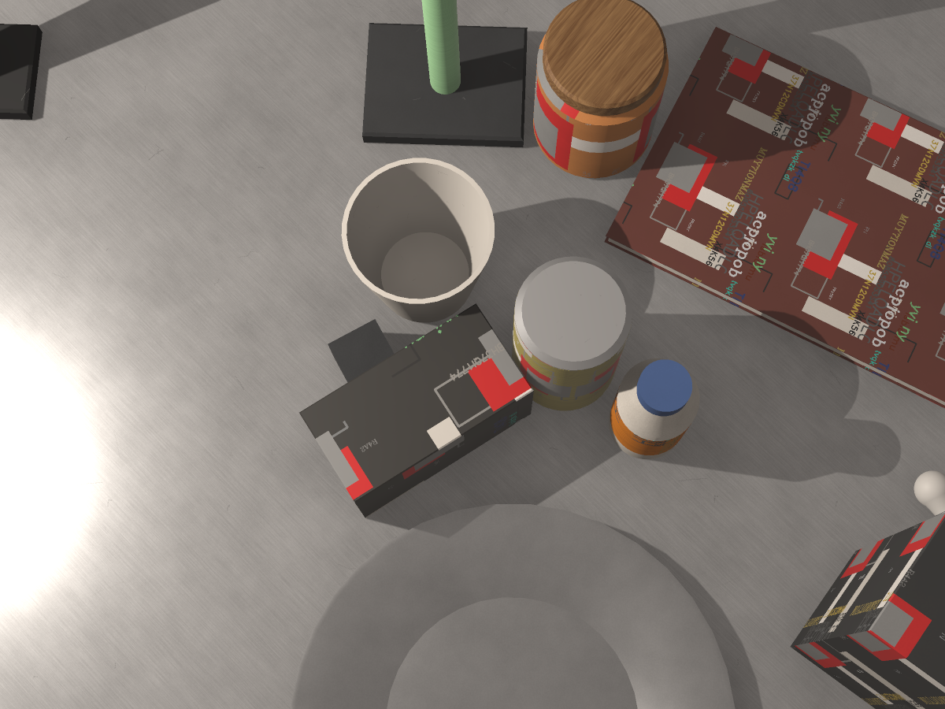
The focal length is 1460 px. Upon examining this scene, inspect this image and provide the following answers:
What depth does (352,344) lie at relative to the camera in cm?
89.9

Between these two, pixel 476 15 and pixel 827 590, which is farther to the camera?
pixel 476 15

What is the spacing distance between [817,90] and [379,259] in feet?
1.011

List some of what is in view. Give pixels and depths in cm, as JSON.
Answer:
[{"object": "can", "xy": [570, 331], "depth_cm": 80.8}, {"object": "cube", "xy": [361, 350], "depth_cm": 89.9}]

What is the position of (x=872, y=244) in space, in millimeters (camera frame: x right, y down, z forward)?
(256, -70, 931)

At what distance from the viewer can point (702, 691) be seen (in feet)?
2.841

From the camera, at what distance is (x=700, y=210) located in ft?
3.078

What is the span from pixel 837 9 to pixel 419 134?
29.7 centimetres

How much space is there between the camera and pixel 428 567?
0.887 metres

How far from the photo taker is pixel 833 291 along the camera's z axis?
3.032 ft

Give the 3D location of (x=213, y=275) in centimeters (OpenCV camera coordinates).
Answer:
(-16.8, -5.1, 94.6)

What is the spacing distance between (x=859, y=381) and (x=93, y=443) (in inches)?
19.16

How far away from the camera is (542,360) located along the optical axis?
808mm

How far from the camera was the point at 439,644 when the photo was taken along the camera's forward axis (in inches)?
34.83

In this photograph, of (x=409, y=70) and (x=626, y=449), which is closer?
(x=626, y=449)

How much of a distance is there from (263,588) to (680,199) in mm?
361

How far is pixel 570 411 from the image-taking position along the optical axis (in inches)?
36.27
